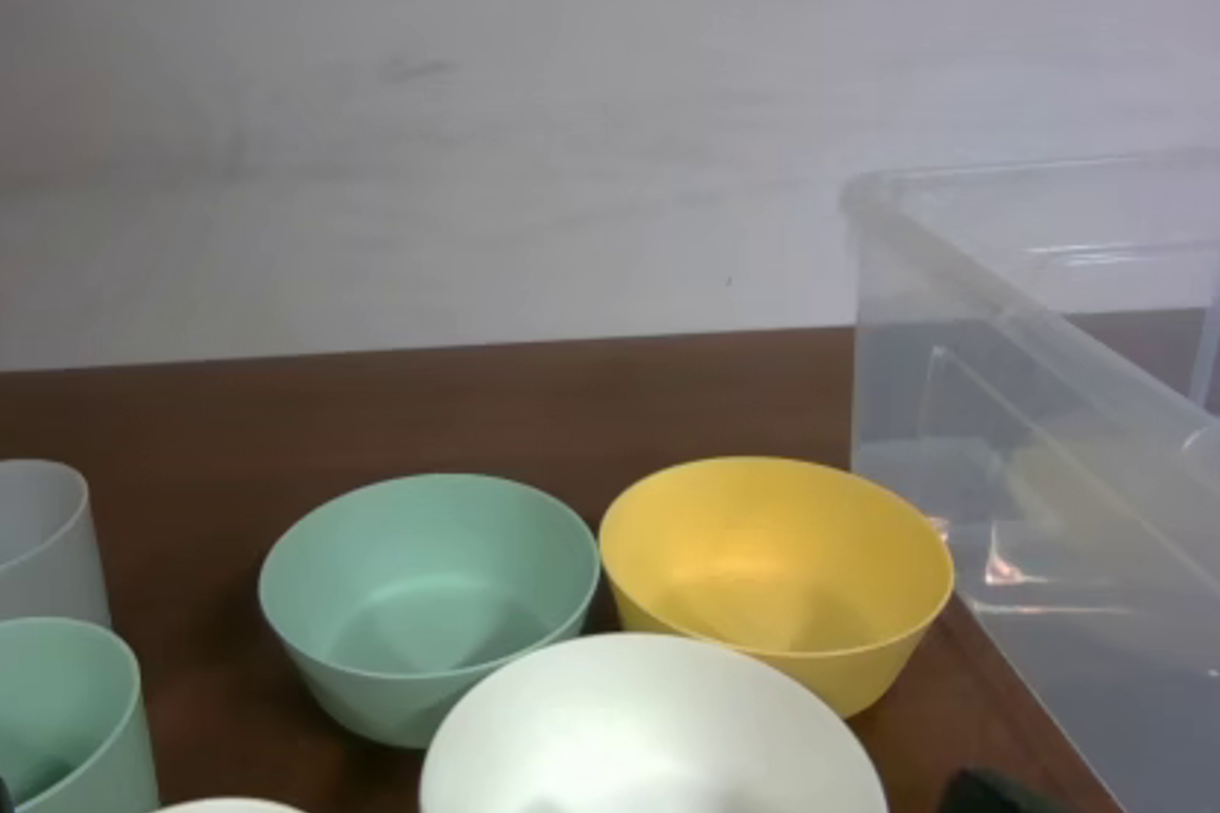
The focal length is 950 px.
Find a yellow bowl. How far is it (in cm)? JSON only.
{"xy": [773, 560], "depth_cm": 38.9}
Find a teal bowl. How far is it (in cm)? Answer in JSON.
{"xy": [431, 577], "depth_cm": 39.3}
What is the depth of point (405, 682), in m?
0.287
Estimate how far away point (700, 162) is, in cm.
56.0
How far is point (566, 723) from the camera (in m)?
0.285
